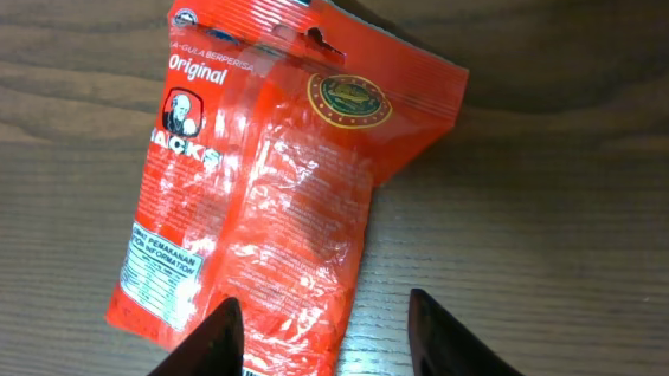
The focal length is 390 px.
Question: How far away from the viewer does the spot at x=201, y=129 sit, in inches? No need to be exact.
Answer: 5 inches

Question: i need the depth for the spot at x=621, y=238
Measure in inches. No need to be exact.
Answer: 6 inches

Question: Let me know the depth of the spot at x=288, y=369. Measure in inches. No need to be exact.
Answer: 5 inches

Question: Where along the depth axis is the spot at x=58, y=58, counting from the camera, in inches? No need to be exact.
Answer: 7 inches

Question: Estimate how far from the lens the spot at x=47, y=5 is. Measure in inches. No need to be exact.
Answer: 7 inches

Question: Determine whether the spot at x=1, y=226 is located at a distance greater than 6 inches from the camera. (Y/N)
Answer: Y

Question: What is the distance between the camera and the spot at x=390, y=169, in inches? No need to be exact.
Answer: 5 inches

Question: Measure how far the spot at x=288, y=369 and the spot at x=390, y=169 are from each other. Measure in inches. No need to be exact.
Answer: 3 inches

